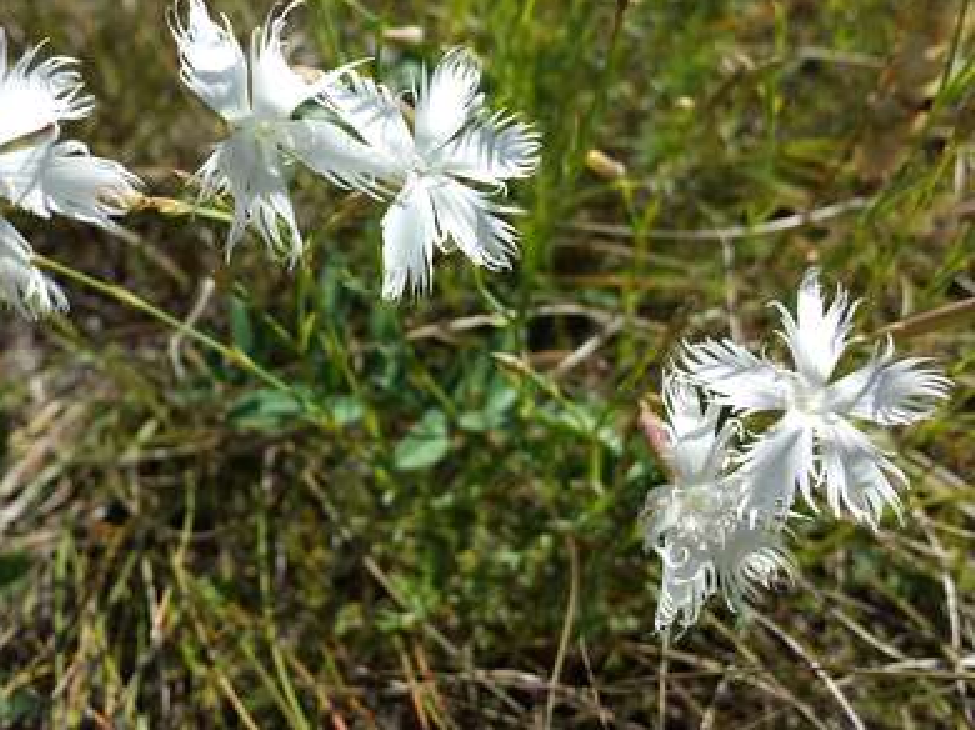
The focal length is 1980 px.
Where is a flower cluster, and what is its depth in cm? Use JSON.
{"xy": [238, 168], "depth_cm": 25.1}
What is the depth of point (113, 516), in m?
0.376
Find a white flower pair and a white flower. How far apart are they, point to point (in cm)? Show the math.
White flower pair: pixel (358, 151), depth ≈ 25.2 cm
White flower: pixel (11, 178), depth ≈ 24.9 cm
Difference across the image ≈ 4.4 cm
Depth difference = 25.2 - 24.9 = 0.3 cm
Total distance = sqrt(difference across the image^2 + depth difference^2) = sqrt(4.4^2 + 0.3^2) = 4.4 cm
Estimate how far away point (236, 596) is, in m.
0.354
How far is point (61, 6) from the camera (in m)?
0.449
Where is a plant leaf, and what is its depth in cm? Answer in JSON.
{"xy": [266, 411], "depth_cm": 32.3}
